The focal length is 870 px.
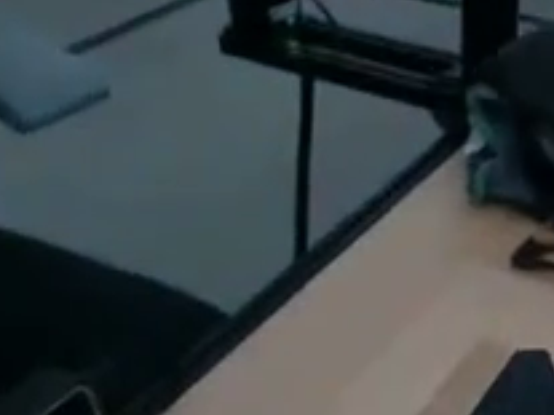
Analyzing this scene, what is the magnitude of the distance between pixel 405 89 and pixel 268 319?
0.966 ft

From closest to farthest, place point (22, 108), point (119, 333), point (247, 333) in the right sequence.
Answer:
point (247, 333)
point (119, 333)
point (22, 108)

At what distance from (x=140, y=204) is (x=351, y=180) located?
1.614 ft

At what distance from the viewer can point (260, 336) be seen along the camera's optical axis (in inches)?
20.75

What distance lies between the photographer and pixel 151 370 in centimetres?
50.7

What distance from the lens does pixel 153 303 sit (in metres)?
0.76

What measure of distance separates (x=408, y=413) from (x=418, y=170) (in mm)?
247

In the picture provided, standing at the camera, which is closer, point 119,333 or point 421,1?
point 119,333

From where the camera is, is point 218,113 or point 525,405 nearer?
point 525,405

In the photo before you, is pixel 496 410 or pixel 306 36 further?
pixel 306 36

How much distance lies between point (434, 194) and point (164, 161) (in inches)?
65.74

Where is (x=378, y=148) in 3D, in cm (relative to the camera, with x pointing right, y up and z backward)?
(24.0, 13.7, -204.3)

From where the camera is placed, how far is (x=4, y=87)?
83.7 centimetres

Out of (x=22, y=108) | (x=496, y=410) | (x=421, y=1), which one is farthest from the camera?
(x=421, y=1)

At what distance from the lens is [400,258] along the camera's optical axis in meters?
0.57

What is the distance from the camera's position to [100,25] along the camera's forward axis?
298.6 centimetres

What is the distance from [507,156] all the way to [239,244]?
134.2 cm

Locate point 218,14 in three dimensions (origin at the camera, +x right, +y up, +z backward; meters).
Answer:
(-0.176, 0.631, -3.014)

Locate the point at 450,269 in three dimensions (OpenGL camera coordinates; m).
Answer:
(0.112, -0.040, -0.556)

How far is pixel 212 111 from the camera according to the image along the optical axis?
2.46 meters

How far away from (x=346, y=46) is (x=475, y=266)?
331 mm

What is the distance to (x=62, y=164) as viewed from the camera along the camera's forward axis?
2.28 meters

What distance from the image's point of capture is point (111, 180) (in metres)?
2.20
